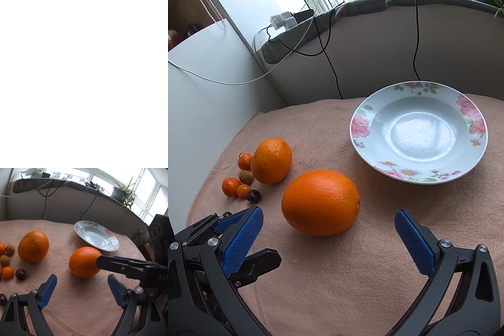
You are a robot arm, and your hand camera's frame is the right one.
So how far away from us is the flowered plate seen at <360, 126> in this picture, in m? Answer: Roughly 0.199m.
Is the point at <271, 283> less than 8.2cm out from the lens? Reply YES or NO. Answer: NO.
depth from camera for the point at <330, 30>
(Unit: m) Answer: It's 0.276m away.
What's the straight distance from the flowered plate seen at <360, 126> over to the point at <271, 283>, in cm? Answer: Close to 22.5cm.
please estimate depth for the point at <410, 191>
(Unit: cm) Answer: Somewhere near 15.3cm.
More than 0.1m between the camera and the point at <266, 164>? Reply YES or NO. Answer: YES.
